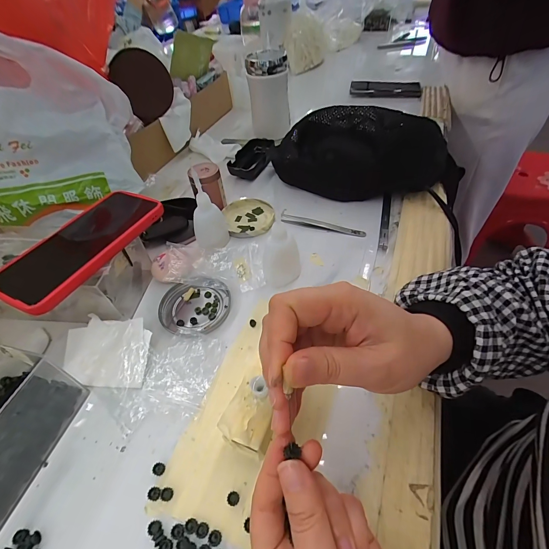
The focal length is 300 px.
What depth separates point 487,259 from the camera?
4.384 ft

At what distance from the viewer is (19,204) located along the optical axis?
383 mm

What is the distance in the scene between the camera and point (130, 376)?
27.4 cm

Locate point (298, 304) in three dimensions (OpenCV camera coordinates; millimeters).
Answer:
(13, 17, 162)

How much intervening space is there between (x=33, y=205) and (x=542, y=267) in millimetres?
588

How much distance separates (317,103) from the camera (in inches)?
36.68

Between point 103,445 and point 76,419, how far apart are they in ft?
0.13

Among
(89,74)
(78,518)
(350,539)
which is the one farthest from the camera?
(89,74)

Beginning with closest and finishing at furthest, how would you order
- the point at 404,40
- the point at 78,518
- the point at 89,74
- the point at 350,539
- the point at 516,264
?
the point at 350,539 < the point at 78,518 < the point at 516,264 < the point at 89,74 < the point at 404,40

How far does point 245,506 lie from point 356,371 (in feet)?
0.48

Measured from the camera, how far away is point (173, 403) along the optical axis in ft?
0.86

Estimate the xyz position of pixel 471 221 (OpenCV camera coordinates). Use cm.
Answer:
(57.3, -15.3, 85.9)

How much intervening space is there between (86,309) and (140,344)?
8.3 centimetres

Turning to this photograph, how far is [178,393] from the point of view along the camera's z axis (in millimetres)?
269

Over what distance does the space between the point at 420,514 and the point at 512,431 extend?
0.632 feet

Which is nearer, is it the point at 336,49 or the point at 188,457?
the point at 188,457

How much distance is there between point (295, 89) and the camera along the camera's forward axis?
2.990 feet

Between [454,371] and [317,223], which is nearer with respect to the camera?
[454,371]

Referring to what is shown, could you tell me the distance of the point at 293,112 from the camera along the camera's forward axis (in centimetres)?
101.5

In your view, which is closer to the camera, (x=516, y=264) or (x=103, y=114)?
(x=516, y=264)

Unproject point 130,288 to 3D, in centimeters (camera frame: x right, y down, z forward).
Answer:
(-16.6, 1.6, 34.0)

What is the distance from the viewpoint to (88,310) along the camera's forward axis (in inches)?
12.53

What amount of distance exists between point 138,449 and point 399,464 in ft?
0.69
